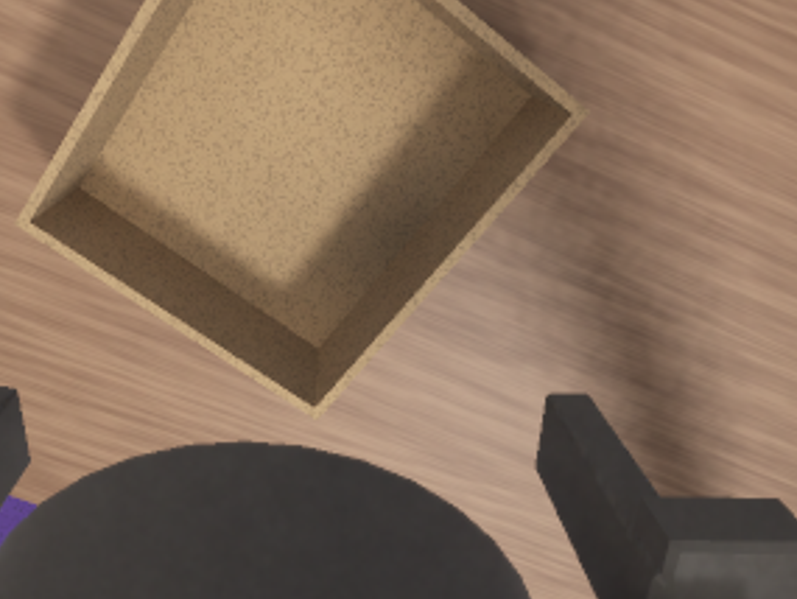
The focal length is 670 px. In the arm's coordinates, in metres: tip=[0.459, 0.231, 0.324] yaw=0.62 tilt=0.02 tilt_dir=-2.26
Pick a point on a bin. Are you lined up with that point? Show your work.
Bin: at (295, 135)
Where the gripper would land: (316, 160)
Offset right in the image ≈ -0.012 m
Offset up in the image ≈ 0.013 m
Image right, in the arm's axes = (cos(yaw), sin(yaw)) = (cos(0.62), sin(0.62)) = (0.814, 0.581)
Image up, in the arm's axes = (-sin(yaw), cos(yaw)) = (-0.581, 0.814)
Move = offset right × image right + offset up × image up = -0.012 × (0.814, 0.581) + 0.013 × (-0.581, 0.814) = (-0.017, 0.004) m
Target = tip + move = (0.459, 0.231) + (-0.017, 0.004) = (0.442, 0.235) m
Length of the move = √((-0.017)² + 0.004²) = 0.017 m
Lined up (within 0.02 m)? 0.017 < 0.02, so yes
